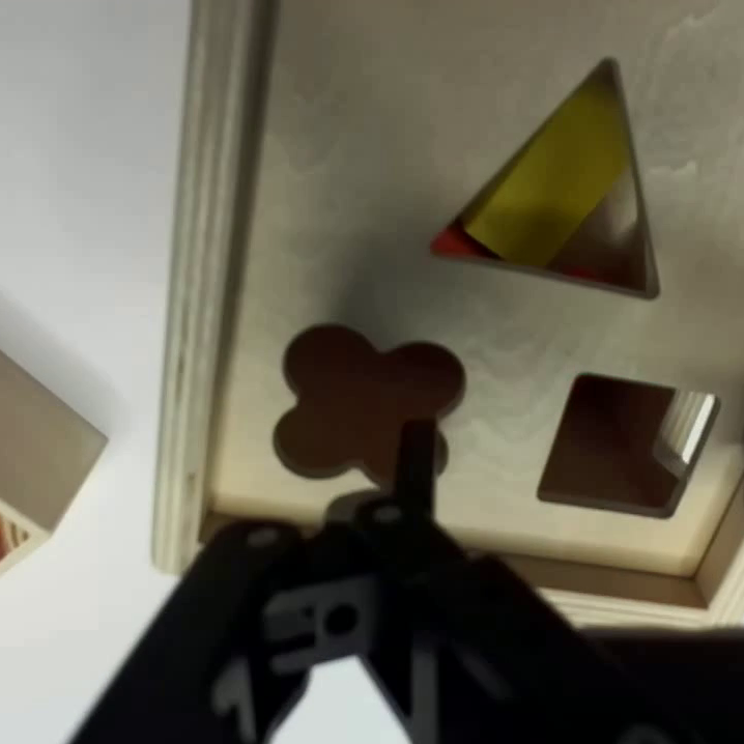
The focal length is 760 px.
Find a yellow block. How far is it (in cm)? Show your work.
Pixel: (555, 180)
Opposite edges: (493, 252), (623, 107)
Span in pixels = √((623 − 493)² + (252 − 107)²) = 195 px
True span ≈ 3.6 cm
Depth = focal length × true span ÷ span in pixels = 760 × 3.6 ÷ 195 = 14.0 cm
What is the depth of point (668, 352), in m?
0.16
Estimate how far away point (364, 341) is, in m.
0.15
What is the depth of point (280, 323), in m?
0.15
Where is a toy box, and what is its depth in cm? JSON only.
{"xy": [497, 343], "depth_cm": 15.8}
